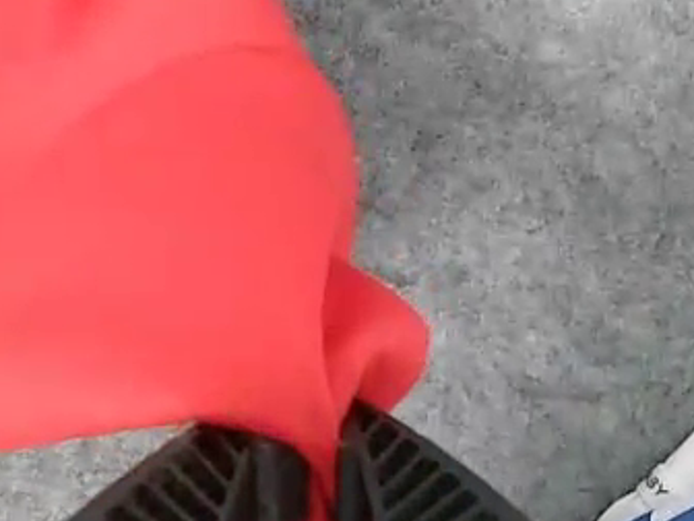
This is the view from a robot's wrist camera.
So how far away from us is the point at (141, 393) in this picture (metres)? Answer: I'd say 0.138 m.
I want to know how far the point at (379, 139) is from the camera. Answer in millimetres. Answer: Estimated at 242 mm.
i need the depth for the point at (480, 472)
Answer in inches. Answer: 10.1 in, roughly.
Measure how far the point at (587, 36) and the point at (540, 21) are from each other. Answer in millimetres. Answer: Around 14 mm.
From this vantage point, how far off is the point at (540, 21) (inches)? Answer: About 9.6 in.
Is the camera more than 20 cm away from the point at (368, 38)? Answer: Yes
